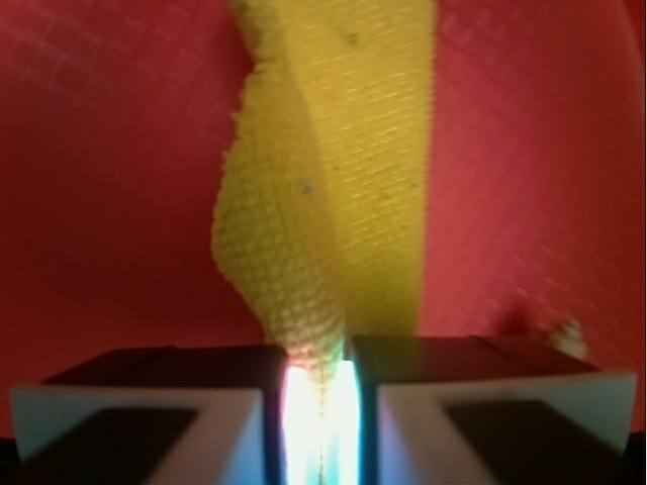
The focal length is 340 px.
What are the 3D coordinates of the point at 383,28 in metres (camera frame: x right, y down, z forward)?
(0.021, -0.060, 0.088)

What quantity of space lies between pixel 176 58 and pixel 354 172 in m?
0.060

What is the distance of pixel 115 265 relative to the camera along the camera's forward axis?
98 mm

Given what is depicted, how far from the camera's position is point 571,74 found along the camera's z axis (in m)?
0.111

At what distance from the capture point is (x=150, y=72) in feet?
0.299

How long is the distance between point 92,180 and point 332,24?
80mm

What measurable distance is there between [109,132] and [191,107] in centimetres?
2.4

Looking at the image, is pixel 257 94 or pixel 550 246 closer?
pixel 257 94

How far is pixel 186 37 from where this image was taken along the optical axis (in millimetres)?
91

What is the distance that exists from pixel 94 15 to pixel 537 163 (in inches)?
5.88

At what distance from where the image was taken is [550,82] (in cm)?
11.0

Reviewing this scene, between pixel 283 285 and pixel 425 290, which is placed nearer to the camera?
pixel 283 285

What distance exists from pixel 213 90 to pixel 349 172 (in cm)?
4.6

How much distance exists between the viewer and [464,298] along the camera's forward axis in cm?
11.8

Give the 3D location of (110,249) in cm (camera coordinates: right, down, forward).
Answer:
(-5.8, 0.0, 9.7)

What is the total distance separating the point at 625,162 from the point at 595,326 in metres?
0.069

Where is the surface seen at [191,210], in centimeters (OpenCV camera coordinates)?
(-3.4, -1.1, 9.8)

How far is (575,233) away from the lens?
0.122 m

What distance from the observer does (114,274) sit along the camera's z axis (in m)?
0.098

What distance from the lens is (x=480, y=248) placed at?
0.380 feet
